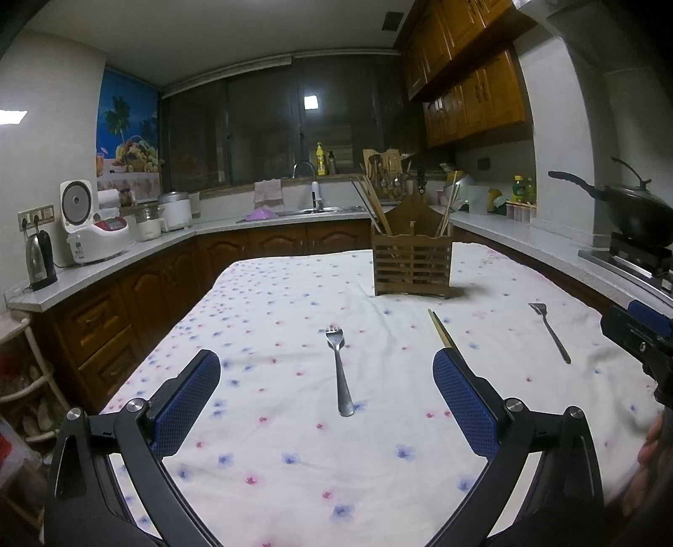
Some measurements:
nearer the camera, the spot at pixel (474, 160) or the spot at pixel (244, 286) = spot at pixel (244, 286)
which nearer the spot at pixel (494, 373) vs the spot at pixel (533, 181) = spot at pixel (494, 373)
the spot at pixel (361, 93) camera range (meters) = 1.798
range the spot at pixel (425, 369) to the spot at pixel (244, 286) (meters) = 0.437
the spot at pixel (322, 177) range from camera (meters) = 1.859
distance from camera to the spot at pixel (425, 369) (meters) = 0.270
3D distance between the spot at pixel (494, 373) and the spot at pixel (533, 181) (meters) = 1.305
